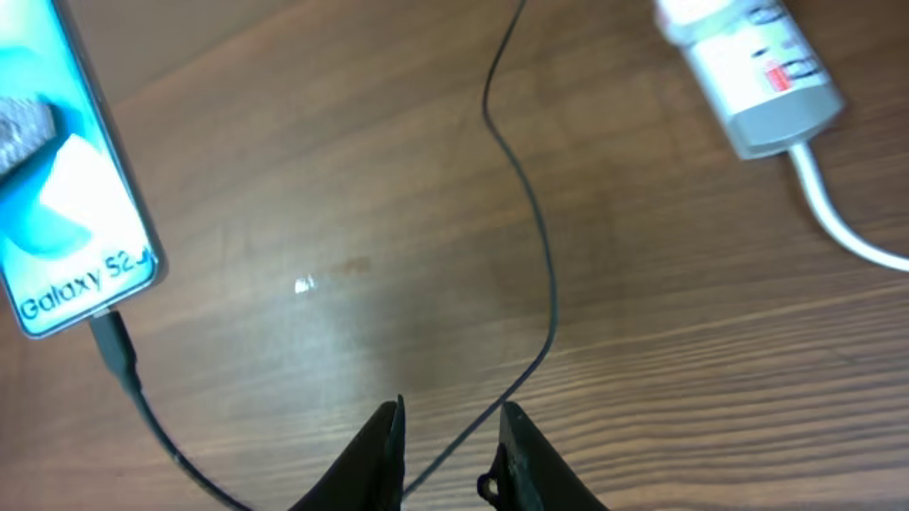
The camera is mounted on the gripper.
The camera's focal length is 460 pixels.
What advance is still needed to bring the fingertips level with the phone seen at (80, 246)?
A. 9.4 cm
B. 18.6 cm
A. 9.4 cm

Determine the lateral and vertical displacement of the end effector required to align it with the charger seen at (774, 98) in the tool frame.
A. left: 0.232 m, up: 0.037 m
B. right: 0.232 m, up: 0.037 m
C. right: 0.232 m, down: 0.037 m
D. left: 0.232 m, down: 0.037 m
B. right: 0.232 m, up: 0.037 m

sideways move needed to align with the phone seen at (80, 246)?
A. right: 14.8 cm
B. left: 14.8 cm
B. left: 14.8 cm

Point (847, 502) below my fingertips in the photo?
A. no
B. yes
B. yes

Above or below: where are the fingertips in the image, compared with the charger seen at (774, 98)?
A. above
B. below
B. below

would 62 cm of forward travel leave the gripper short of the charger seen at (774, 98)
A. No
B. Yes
A. No

